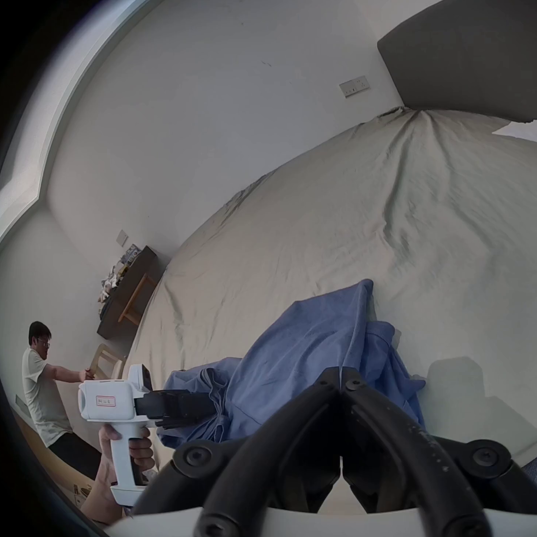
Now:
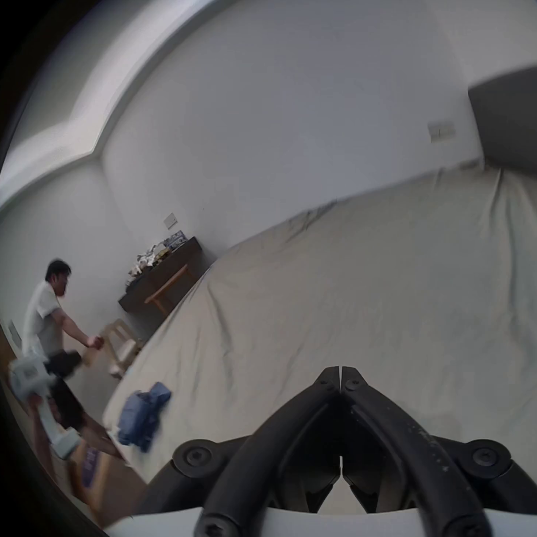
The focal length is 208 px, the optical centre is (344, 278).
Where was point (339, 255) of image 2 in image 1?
[259, 220]
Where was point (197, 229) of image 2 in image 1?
[147, 238]
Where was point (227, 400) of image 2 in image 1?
[180, 361]
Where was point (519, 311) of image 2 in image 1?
[396, 220]
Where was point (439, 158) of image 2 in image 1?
[357, 112]
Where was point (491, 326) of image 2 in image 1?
[366, 239]
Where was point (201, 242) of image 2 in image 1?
[153, 248]
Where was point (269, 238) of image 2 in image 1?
[210, 225]
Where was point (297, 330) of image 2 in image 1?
[223, 288]
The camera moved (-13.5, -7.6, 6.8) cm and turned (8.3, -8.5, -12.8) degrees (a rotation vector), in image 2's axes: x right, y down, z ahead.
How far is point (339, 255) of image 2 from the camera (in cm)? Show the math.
In image 1: (259, 220)
Lens distortion: too large to triangulate
Depth by eye ≈ 65.3 cm
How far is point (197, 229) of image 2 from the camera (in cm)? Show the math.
In image 1: (147, 238)
Lens distortion: too large to triangulate
Depth by eye ≈ 144.4 cm
